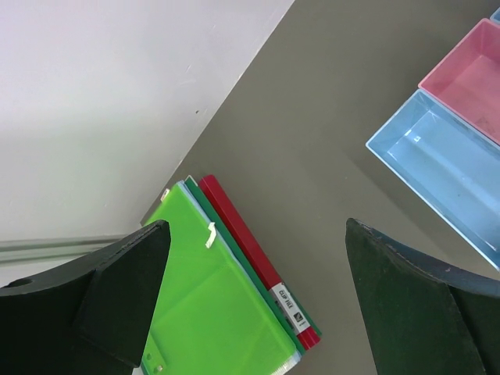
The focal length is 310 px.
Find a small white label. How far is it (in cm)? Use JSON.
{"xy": [282, 296], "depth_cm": 43.8}
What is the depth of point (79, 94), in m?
0.395
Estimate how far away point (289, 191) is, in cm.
45.8
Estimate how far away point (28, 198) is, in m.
0.467
